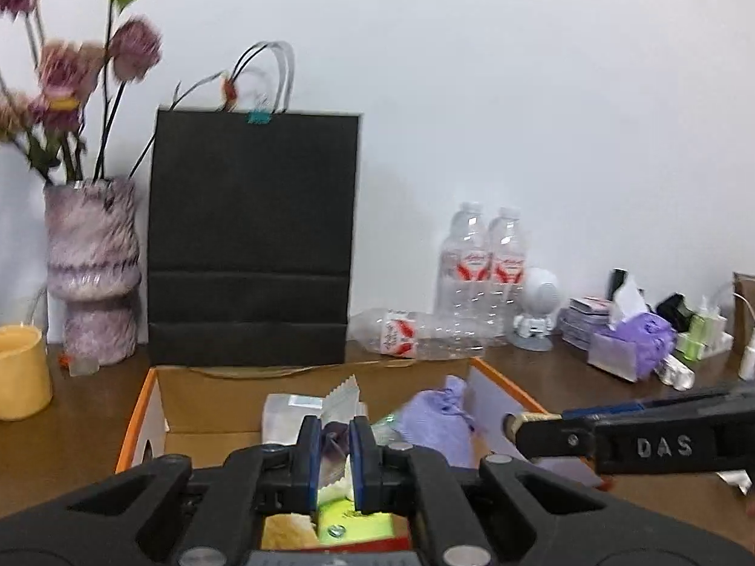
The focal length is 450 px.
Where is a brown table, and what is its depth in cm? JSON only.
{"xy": [6, 455], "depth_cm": 33.6}
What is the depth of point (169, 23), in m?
0.516
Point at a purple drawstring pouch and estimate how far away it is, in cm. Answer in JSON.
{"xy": [438, 417], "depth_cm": 36.8}
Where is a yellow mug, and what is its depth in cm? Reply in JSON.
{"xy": [6, 372], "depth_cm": 37.5}
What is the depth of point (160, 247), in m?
0.506
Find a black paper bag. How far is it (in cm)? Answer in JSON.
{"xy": [253, 238], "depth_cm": 53.1}
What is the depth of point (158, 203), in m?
0.492
